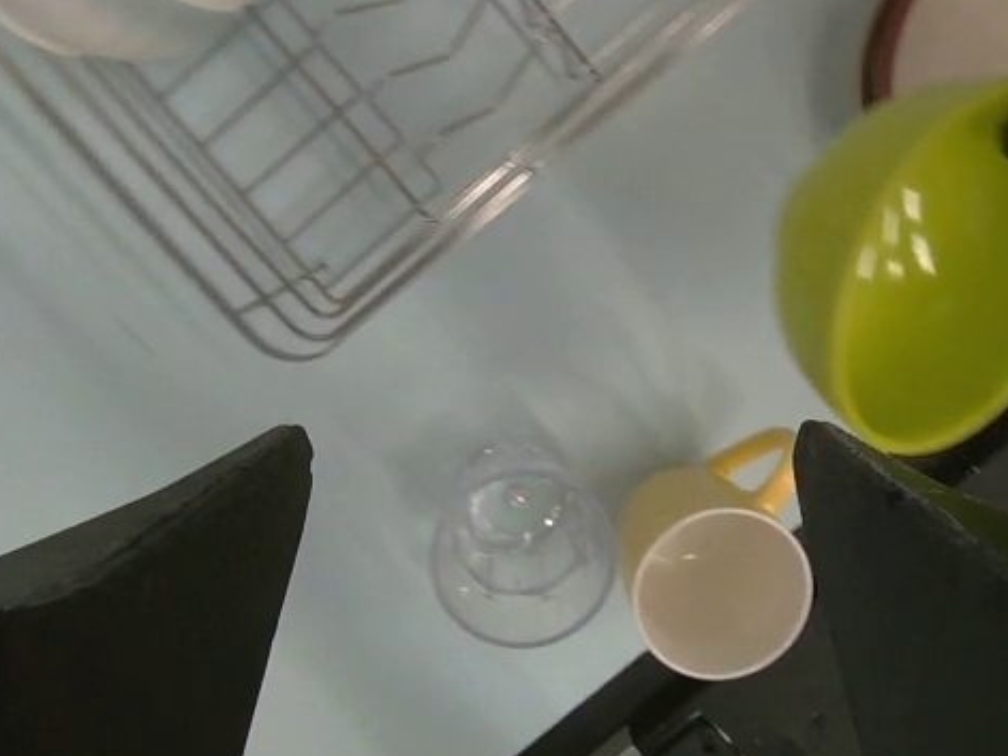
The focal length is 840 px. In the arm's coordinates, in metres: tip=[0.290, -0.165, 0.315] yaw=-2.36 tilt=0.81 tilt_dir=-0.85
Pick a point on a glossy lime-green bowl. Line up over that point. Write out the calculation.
Glossy lime-green bowl: pixel (940, 262)
Spot straight below the gripper: (521, 322)
Error right in the image ≈ 0.138 m
Error up in the image ≈ 0.029 m
Image right, in the arm's axes = (cos(yaw), sin(yaw)) = (cos(-2.36), sin(-2.36)) = (-0.710, -0.704)
Image up, in the arm's axes = (-sin(yaw), cos(yaw)) = (0.704, -0.710)
Move = error right · image right + error up · image up = 0.138 · (-0.710, -0.704) + 0.029 · (0.704, -0.710) = (-0.078, -0.118) m
Target = tip + move = (0.290, -0.165) + (-0.078, -0.118) = (0.212, -0.283) m
Distance to move = √((-0.078)² + (-0.118)²) = 0.141 m
Lined up to begin with (within 0.02 m)? 0.141 ≥ 0.02, so no
